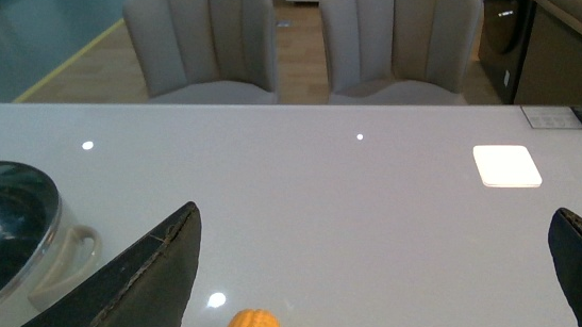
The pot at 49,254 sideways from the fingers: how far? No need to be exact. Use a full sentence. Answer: The TCP must translate sideways to align with the pot at 49,254, by 26 cm to the left.
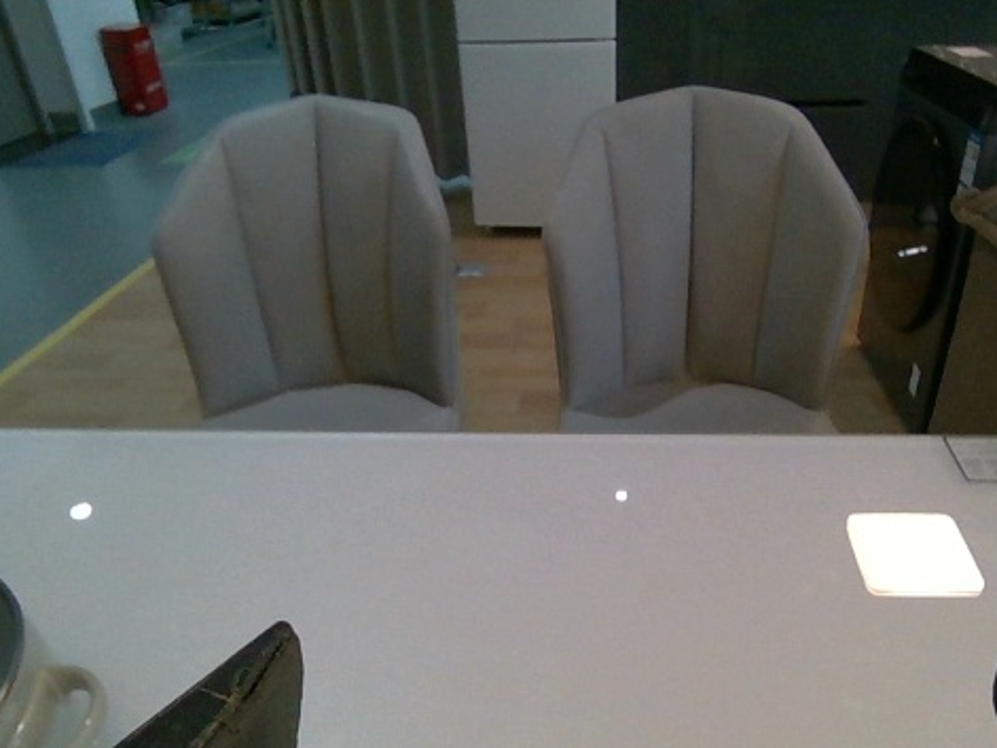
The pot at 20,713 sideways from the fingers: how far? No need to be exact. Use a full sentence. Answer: The TCP must translate sideways to align with the pot at 20,713, by 26 cm to the left.
